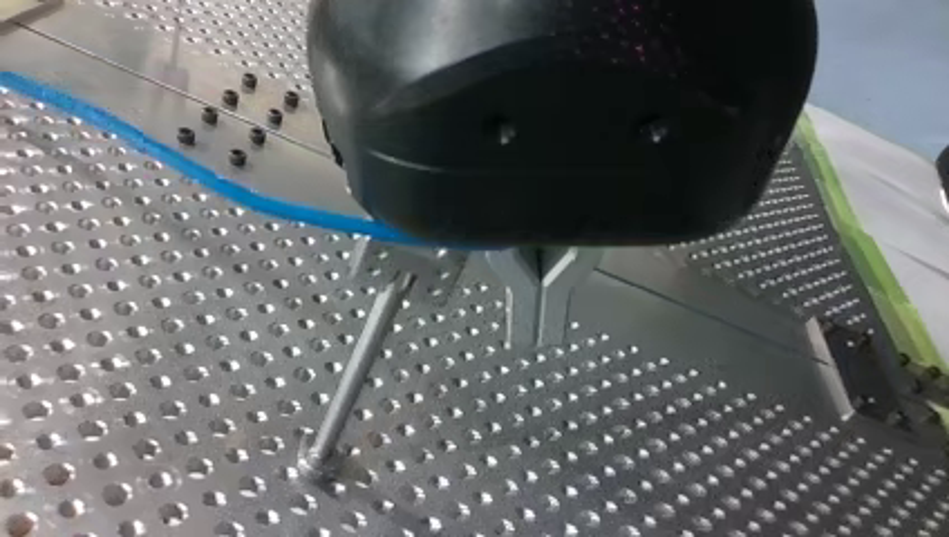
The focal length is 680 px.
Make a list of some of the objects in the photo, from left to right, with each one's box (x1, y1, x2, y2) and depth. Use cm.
1. flat metal plate: [0, 90, 949, 537], 28.6 cm
2. small black screw: [177, 128, 197, 145], 38.9 cm
3. metal rod: [304, 273, 414, 470], 21.4 cm
4. green tape: [797, 114, 947, 371], 58.8 cm

